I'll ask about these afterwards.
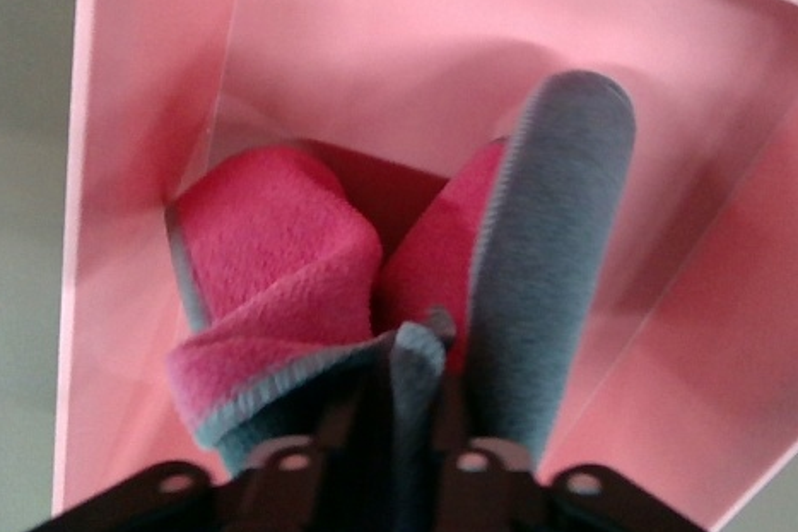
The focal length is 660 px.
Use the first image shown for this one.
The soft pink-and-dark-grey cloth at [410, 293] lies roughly 55 mm from the fingertips.
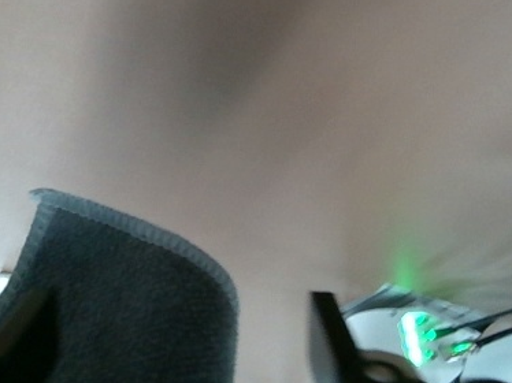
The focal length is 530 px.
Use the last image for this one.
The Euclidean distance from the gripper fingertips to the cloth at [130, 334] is 20 mm.
